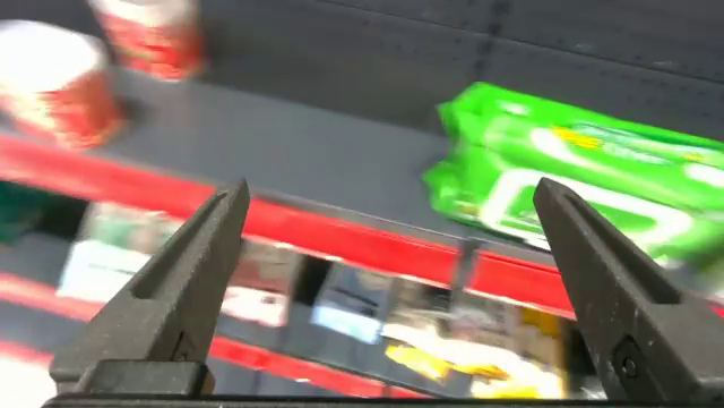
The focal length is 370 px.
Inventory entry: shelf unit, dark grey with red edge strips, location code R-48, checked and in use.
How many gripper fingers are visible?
Two fingers.
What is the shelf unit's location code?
The shelf unit's location code is R-48.
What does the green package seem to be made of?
It seems to be made of shiny, flexible plastic film.
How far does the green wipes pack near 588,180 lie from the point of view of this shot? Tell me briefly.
It's 22.1 centimeters away.
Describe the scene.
A two-fingered gripper is open in front of dark store-style shelves with red front edges. A shiny bright green packet lies on the upper shelf at the right, and red and white cylindrical containers stand at the left. Blurry packaged items in various colours fill the area below.
